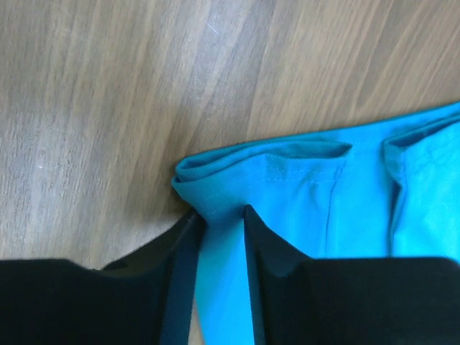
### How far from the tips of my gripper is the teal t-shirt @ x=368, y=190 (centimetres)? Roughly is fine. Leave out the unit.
9

